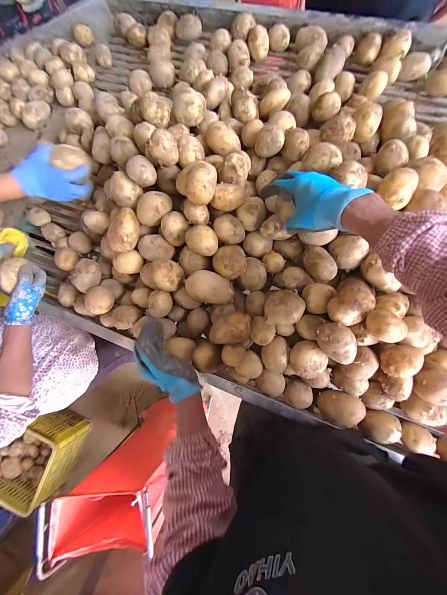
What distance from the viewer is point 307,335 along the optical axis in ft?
1.54

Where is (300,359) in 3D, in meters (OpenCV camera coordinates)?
(0.148, 0.118, 0.453)

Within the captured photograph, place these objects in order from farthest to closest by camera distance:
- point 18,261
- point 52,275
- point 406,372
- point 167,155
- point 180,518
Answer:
point 52,275 → point 18,261 → point 167,155 → point 406,372 → point 180,518

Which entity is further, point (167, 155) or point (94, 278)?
point (94, 278)

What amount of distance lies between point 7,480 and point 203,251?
1.77 m

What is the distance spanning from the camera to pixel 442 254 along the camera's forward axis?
0.26 metres

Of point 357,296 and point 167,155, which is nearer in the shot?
point 357,296

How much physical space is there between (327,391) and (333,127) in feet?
1.79

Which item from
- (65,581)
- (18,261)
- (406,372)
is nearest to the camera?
(406,372)

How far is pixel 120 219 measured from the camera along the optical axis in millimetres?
508

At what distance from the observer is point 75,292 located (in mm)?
619

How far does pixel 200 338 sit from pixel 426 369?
1.499 ft

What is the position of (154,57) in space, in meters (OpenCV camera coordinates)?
(-0.203, -0.705, 0.697)

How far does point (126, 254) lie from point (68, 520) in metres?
0.92

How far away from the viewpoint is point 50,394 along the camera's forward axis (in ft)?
1.99

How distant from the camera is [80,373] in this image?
2.180ft

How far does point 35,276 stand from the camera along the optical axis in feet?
1.82

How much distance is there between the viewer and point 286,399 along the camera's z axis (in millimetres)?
508

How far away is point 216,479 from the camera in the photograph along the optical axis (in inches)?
14.33

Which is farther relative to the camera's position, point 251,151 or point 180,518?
point 251,151

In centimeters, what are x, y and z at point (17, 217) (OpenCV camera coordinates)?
(-64.7, -25.1, 74.7)

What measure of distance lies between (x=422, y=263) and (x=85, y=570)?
160.6 cm

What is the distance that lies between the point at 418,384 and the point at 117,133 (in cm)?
85.7
